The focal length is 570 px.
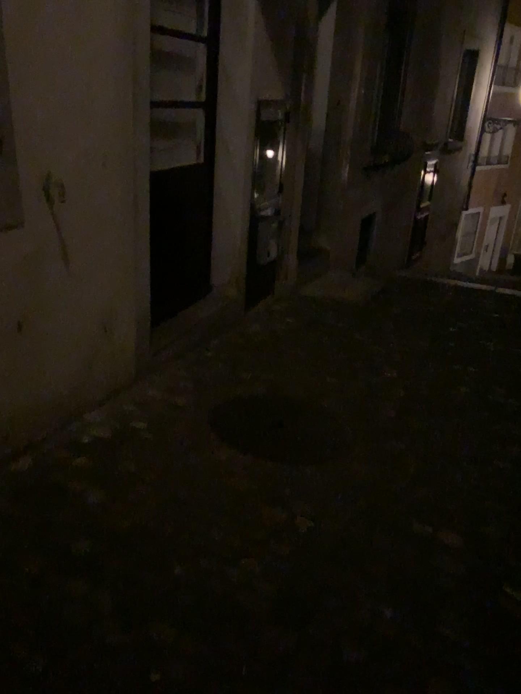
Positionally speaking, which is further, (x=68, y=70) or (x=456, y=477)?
(x=456, y=477)

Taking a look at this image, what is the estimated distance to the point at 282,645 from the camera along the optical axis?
5.10 ft

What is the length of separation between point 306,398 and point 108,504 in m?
1.39

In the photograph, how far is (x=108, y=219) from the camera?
2527 mm

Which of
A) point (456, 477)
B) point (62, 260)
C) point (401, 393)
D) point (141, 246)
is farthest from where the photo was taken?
point (401, 393)

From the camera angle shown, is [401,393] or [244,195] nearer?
[401,393]

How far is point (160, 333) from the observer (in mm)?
3475

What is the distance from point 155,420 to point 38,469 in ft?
2.02

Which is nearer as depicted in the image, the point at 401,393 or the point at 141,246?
the point at 141,246

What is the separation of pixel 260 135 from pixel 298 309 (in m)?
1.44

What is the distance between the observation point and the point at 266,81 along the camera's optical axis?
3926mm

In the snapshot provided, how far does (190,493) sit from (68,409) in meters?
0.74

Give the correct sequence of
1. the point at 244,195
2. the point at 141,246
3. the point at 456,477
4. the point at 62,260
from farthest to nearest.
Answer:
the point at 244,195
the point at 141,246
the point at 456,477
the point at 62,260

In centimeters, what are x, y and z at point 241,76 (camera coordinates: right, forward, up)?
(-11, 364, 167)

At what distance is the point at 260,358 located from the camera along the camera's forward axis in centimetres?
363

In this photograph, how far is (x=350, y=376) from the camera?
3.53 metres

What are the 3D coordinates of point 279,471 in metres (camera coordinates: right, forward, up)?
(0.08, 2.39, -0.55)

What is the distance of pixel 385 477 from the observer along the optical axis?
2.44 m

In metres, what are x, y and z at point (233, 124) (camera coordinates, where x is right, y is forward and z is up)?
(-0.17, 3.69, 1.38)

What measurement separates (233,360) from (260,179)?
156cm

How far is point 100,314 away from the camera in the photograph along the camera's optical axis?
262cm

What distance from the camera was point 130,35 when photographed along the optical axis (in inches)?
95.0

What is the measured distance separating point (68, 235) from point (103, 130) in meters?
0.47
